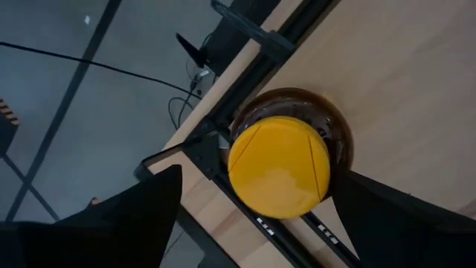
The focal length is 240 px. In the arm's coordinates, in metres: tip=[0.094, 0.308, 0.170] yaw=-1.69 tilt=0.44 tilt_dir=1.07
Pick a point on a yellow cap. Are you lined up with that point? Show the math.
Yellow cap: pixel (278, 162)
Going straight down, the gripper lands at: (261, 178)
Gap right in the picture ~ 0.008 m
Gap up in the picture ~ 0.009 m
Picture right, in the arm's axes = (cos(yaw), sin(yaw)) = (cos(-1.69), sin(-1.69)) = (-0.119, -0.993)
Picture up, in the arm's axes = (-sin(yaw), cos(yaw)) = (0.993, -0.119)
Move = gap right * picture right + gap up * picture up = 0.008 * (-0.119, -0.993) + 0.009 * (0.993, -0.119) = (0.008, -0.009) m
Goal = tip + move = (0.094, 0.308) + (0.008, -0.009) = (0.102, 0.299) m
Length of the move = sqrt(0.008**2 + (-0.009)**2) = 0.012 m
Lined up (within 0.02 m)? 0.012 < 0.02, so yes
